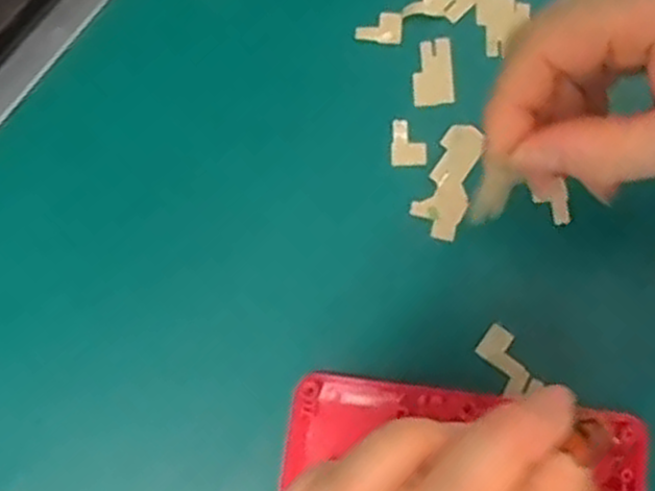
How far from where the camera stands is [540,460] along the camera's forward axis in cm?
18.3

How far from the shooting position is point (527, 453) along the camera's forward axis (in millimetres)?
182

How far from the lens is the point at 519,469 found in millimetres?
179

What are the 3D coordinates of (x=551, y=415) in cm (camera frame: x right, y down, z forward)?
(5.2, 3.9, 19.1)

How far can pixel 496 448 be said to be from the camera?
180 mm

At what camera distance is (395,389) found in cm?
29.8

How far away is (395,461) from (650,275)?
0.553 ft

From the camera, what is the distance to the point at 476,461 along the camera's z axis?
0.579ft

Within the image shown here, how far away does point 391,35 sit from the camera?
0.327 metres

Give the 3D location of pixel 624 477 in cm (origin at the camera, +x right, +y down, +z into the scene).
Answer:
(10.2, 7.9, 28.3)

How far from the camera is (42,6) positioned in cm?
33.7

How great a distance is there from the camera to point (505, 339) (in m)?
0.304

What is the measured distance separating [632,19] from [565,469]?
4.46 inches

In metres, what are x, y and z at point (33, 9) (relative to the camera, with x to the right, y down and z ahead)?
(-0.114, -0.093, 0.337)
